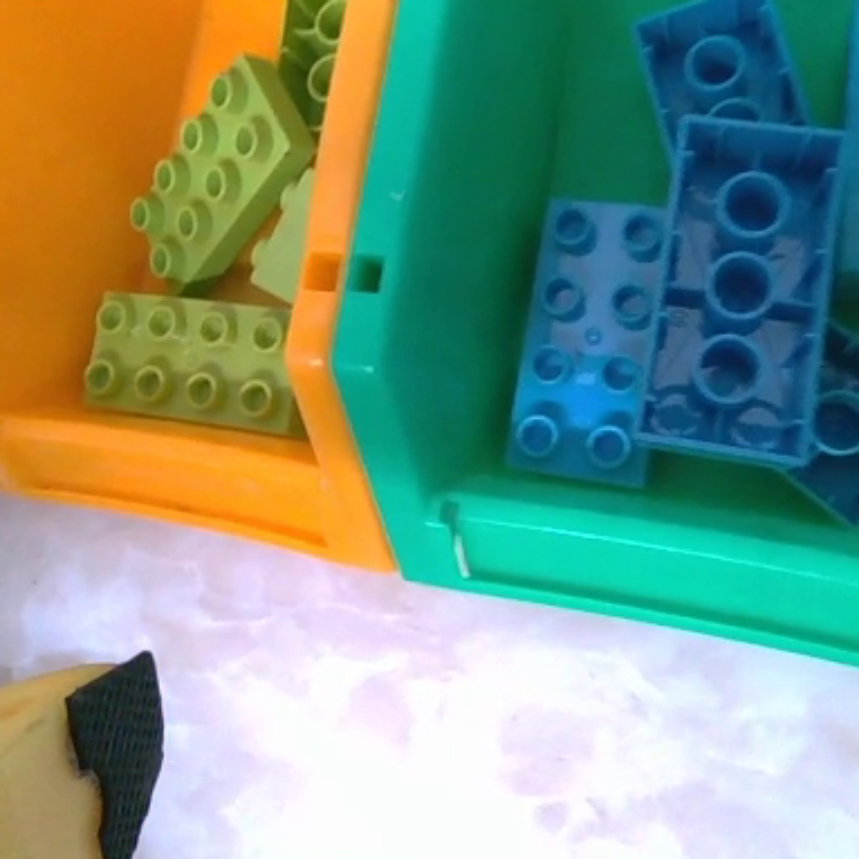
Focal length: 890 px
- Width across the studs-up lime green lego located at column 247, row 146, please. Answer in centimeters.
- 3.0 cm
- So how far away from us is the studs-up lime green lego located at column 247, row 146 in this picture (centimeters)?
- 22.0 cm
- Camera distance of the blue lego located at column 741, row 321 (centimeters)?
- 16.4 cm
